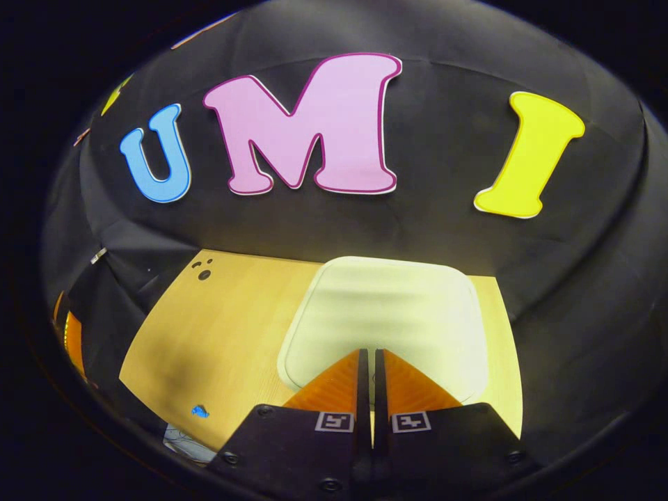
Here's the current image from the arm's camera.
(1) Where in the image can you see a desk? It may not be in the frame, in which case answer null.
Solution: (232,328)
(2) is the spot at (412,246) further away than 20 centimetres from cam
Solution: Yes
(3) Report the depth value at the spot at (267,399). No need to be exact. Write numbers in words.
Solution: Thirty-six centimetres
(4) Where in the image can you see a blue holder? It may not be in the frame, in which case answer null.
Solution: null
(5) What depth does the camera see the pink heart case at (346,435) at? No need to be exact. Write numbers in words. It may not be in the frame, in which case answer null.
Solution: null
